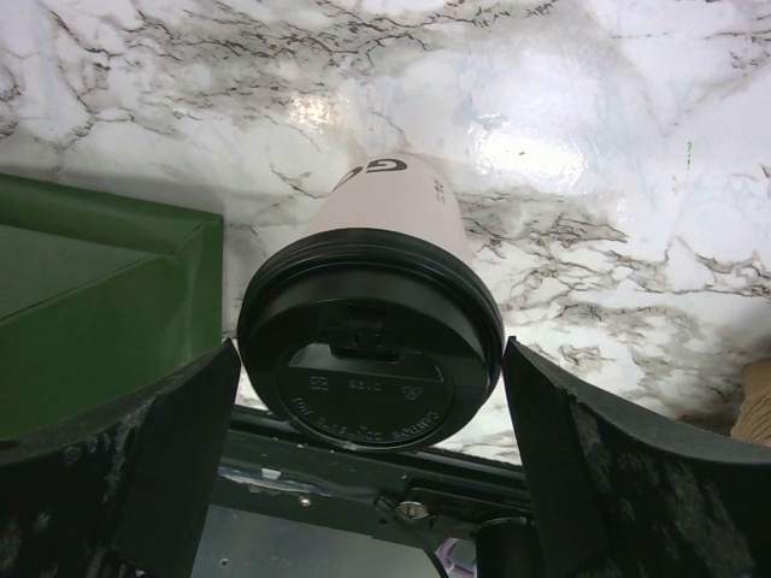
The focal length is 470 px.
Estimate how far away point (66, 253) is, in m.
0.181
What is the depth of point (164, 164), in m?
0.243
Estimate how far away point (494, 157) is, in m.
0.225
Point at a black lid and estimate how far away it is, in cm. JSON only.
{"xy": [370, 331], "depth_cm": 13.4}
